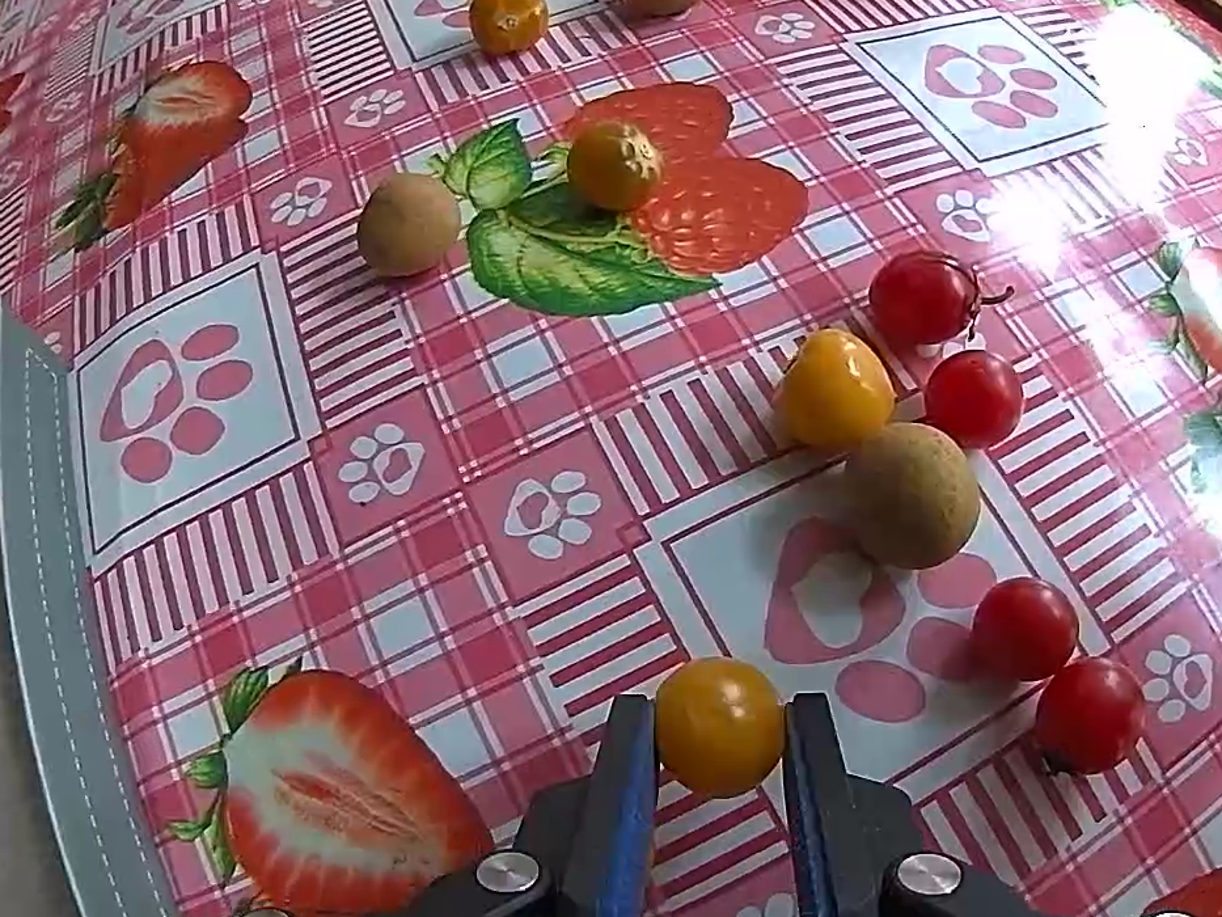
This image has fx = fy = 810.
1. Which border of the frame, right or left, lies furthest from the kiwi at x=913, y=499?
Left.
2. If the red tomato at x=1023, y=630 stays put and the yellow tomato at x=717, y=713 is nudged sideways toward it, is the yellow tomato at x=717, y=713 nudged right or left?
Right.
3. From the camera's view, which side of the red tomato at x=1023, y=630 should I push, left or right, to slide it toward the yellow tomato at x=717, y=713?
Right.
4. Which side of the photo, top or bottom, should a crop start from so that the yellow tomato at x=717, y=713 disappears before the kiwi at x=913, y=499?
Bottom.
